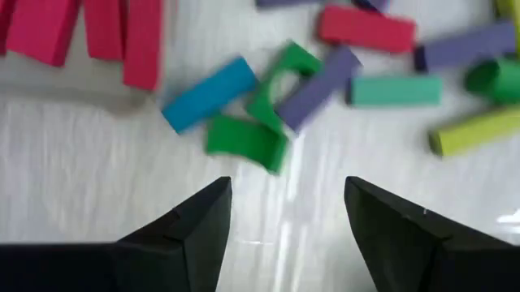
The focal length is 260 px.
In reality, the blue block at <209, 93> is 0.025m wide.
End to end, the blue block at <209, 93> spans about 0.075m.
The camera's distance to the purple block at <318, 88> comes out to 0.210m.
The distance between the lens and the blue block at <209, 93> is 0.203m.
